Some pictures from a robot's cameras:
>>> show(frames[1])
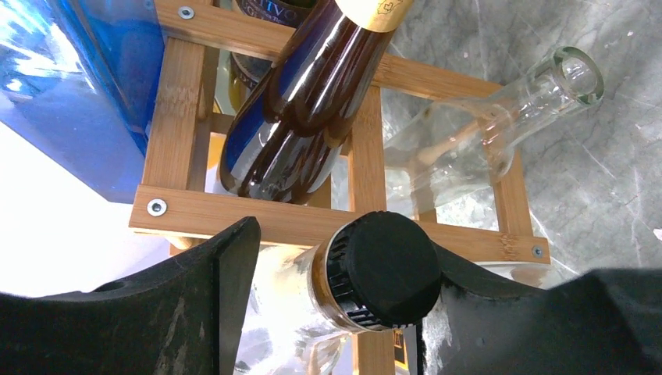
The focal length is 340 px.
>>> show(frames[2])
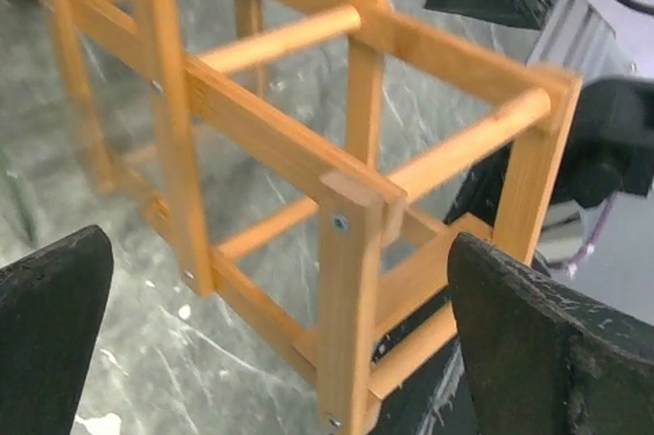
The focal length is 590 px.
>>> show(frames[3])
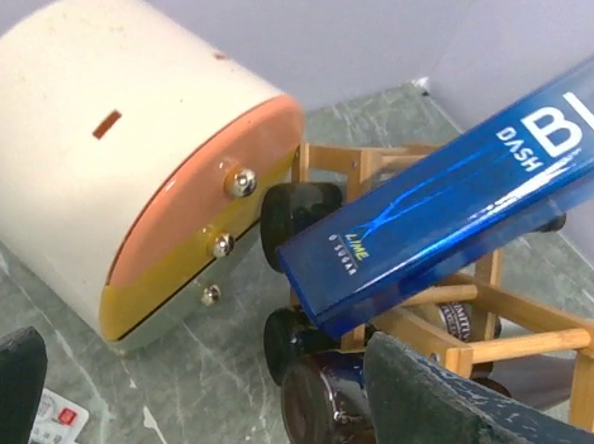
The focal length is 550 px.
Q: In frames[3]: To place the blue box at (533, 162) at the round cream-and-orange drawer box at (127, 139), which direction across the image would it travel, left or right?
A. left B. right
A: A
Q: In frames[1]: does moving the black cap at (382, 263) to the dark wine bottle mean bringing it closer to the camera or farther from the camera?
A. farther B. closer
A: A
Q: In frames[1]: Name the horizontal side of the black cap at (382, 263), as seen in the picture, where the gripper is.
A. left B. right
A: A
